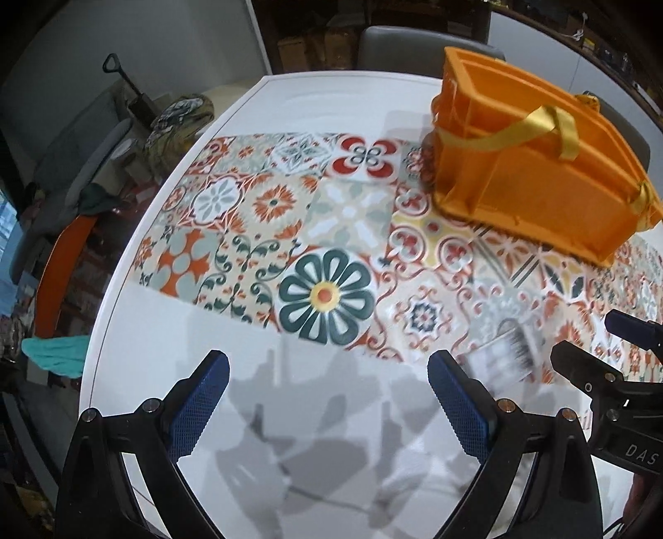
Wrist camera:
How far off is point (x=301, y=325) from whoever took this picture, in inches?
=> ~8.8 in
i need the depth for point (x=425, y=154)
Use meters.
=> ~0.294 m
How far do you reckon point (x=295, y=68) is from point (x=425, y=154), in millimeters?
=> ~994 mm
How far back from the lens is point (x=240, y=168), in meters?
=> ~0.327 m
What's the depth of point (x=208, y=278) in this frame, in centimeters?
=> ~25.7 cm
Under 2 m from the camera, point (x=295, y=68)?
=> Yep
